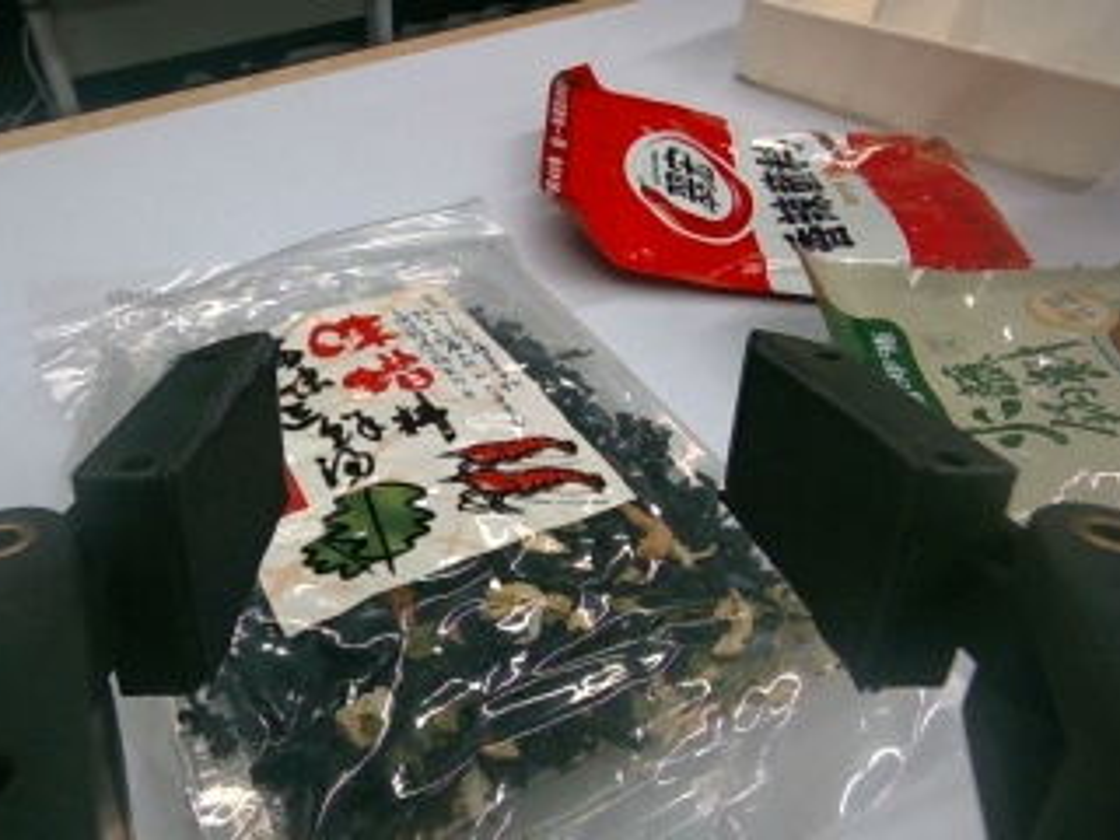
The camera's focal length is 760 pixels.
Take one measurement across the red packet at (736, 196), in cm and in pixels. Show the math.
Physical span ≈ 20.6 cm
Endpoints: (545, 156), (1028, 257)
Span in the image = sqrt((1028 - 545)^2 + (257 - 156)^2) = 493 px
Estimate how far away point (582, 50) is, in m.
0.52
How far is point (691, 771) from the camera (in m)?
0.17
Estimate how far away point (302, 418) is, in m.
0.22
